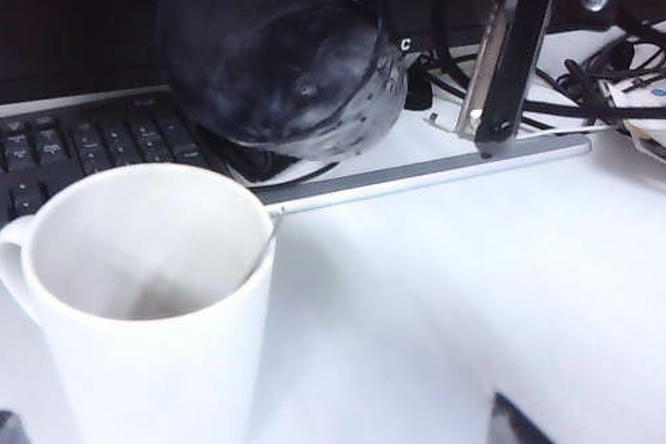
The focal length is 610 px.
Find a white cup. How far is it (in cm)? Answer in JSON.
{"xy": [131, 265], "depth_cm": 26.1}
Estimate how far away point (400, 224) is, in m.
0.42
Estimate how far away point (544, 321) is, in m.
0.36
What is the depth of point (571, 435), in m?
0.30
